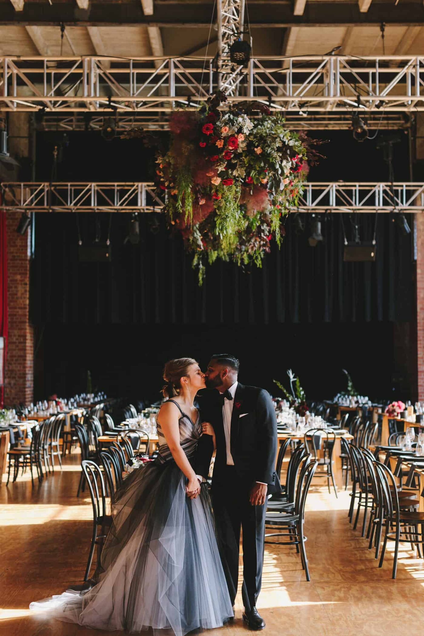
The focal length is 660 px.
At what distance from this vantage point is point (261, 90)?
13539 mm

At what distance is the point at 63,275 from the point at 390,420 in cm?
793

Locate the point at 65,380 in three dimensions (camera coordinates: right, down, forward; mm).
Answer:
(-3894, 1651, 17609)

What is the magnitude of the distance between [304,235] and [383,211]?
8.28 feet

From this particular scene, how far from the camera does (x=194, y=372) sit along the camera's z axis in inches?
156

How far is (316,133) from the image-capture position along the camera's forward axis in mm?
15492

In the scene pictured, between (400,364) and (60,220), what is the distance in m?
8.90

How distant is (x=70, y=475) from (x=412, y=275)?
364 inches

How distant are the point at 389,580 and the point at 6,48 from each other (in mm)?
10528

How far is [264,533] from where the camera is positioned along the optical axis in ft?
17.5

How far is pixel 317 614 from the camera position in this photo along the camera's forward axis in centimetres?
428

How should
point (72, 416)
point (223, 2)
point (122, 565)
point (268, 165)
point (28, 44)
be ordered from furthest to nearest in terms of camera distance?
point (72, 416)
point (28, 44)
point (223, 2)
point (268, 165)
point (122, 565)

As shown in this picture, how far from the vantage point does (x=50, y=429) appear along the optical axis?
9.95m

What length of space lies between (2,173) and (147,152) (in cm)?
376

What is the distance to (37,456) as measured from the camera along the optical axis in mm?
9336

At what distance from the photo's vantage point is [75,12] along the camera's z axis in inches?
352

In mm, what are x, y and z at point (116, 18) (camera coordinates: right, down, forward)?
(-1313, -4117, 9102)

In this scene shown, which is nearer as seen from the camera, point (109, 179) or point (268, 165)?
point (268, 165)

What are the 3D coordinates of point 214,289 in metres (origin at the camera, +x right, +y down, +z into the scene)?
(0.05, -0.67, 15.46)

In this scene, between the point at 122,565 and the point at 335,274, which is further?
the point at 335,274

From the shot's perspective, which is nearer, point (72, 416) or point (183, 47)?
point (183, 47)

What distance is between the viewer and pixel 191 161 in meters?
5.33

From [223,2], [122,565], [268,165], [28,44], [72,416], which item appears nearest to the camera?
[122,565]
